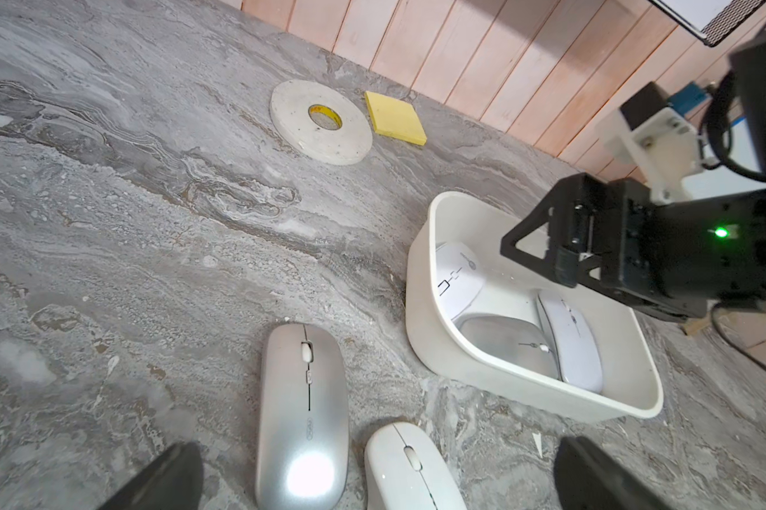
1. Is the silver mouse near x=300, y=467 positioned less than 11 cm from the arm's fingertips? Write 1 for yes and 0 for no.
0
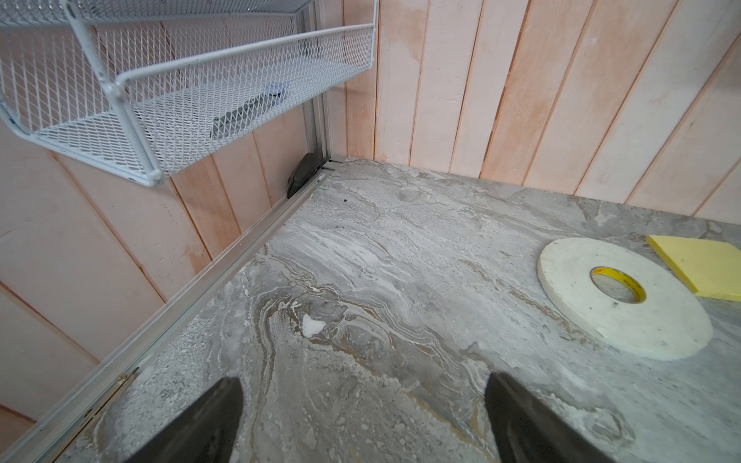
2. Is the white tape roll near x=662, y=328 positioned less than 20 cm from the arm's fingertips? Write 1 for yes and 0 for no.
0
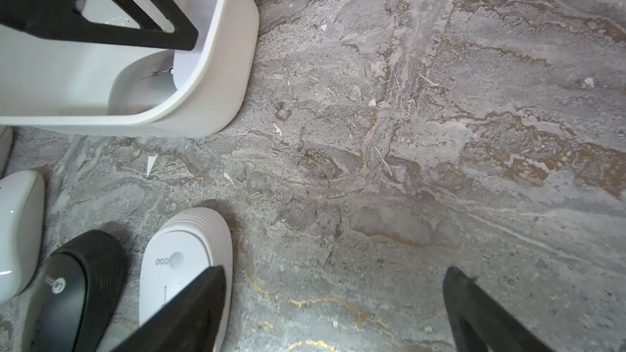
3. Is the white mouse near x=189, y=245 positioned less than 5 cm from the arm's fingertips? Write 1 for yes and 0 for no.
0
